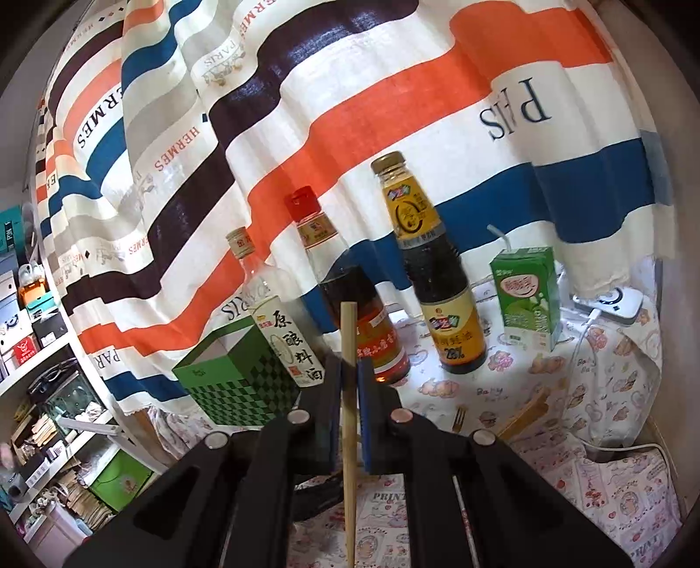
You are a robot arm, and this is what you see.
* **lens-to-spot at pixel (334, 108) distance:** 21.7 cm
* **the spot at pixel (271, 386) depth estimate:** 34.9 cm
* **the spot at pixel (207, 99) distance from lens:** 24.2 cm
